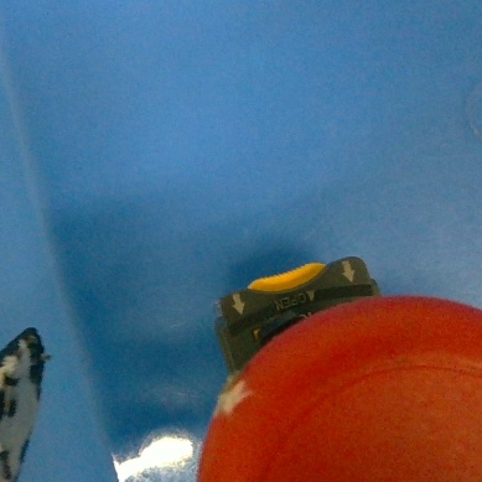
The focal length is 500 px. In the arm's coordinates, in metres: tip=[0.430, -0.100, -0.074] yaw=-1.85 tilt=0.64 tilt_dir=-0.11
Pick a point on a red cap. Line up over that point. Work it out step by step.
Red cap: pixel (388, 411)
Spot straight below the gripper: (233, 344)
Gap right in the image ~ 0.020 m
Gap up in the image ~ -0.002 m
Image right, in the arm's axes = (cos(yaw), sin(yaw)) = (cos(-1.85), sin(-1.85)) = (-0.276, -0.961)
Image up, in the arm's axes = (-sin(yaw), cos(yaw)) = (0.961, -0.276)
Move = gap right * image right + gap up * image up = 0.020 * (-0.276, -0.961) + (-0.002) * (0.961, -0.276) = (-0.007, -0.019) m
Target = tip + move = (0.430, -0.100) + (-0.007, -0.019) = (0.423, -0.119) m
Length of the move = sqrt((-0.007)**2 + (-0.019)**2) = 0.02025 m
Lined up before moving (within 0.02 m)? 0.02025 >= 0.02, so no
